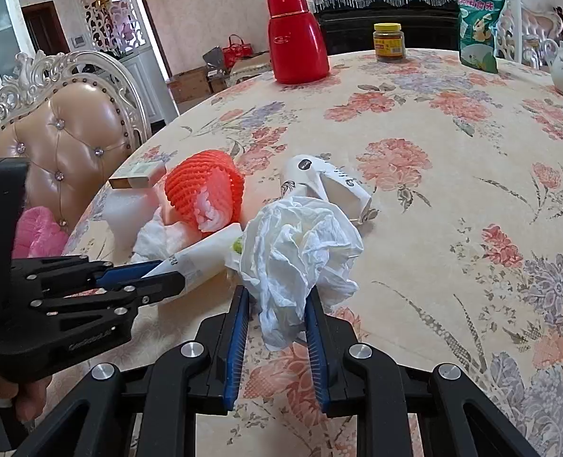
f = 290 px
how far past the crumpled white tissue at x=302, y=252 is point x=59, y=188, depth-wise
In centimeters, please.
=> About 44.5 centimeters
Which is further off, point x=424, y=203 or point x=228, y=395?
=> Point x=424, y=203
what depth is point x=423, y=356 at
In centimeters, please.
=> About 15.9 centimeters
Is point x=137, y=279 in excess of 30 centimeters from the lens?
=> No
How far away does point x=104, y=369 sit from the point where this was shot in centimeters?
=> About 6.3 centimeters
